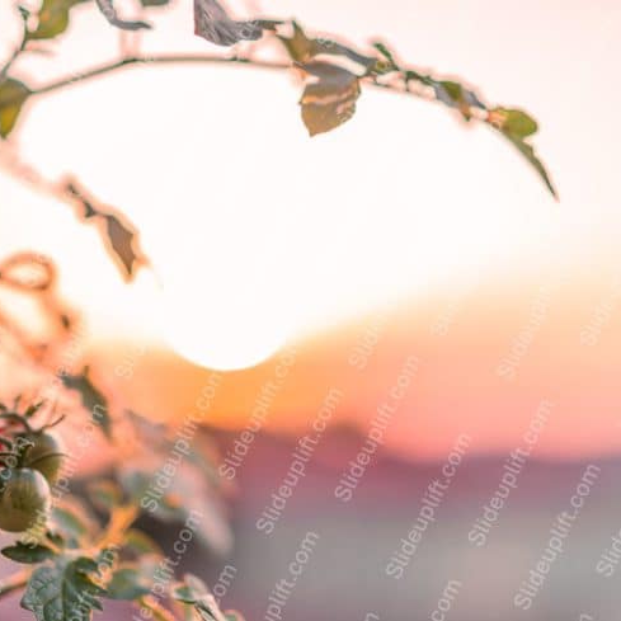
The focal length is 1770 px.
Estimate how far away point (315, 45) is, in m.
0.613
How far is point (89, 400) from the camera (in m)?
0.718
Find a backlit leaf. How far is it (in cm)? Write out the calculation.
Position in the image: (328, 97)
Edges: (318, 133), (337, 66)
Apparent size = √((337 - 318)² + (133 - 66)²) = 70 px
True size ≈ 2.4 cm
Distance = focal length × true size / apparent size = 1770 × 2.4 / 70 = 60.7 cm
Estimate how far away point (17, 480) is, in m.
0.646
